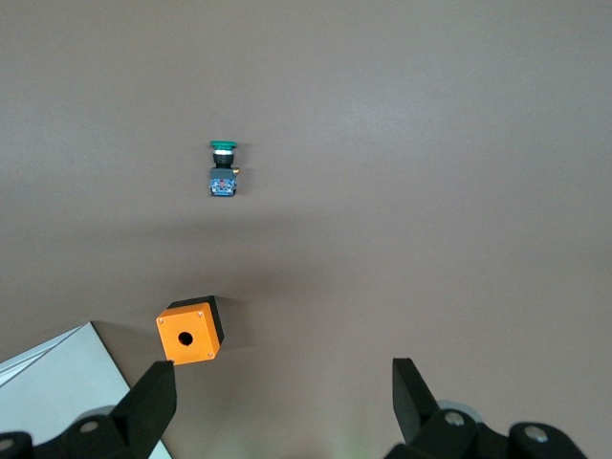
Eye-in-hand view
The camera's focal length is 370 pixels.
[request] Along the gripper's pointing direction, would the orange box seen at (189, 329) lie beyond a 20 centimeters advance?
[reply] Yep.
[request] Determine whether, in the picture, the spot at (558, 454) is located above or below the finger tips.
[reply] Below.
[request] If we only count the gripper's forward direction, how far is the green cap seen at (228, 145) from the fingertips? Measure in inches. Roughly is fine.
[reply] 15 inches.
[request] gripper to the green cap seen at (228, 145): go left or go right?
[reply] Left.
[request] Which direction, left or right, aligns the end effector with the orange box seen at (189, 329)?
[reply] Left.
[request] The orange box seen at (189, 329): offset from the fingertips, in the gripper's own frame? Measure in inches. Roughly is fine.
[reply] Left by 6 inches / down by 5 inches / forward by 14 inches.
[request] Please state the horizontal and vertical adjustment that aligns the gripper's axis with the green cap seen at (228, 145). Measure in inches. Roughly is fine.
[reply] Left by 4 inches / up by 5 inches.
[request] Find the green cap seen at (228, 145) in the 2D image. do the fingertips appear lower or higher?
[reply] Lower.
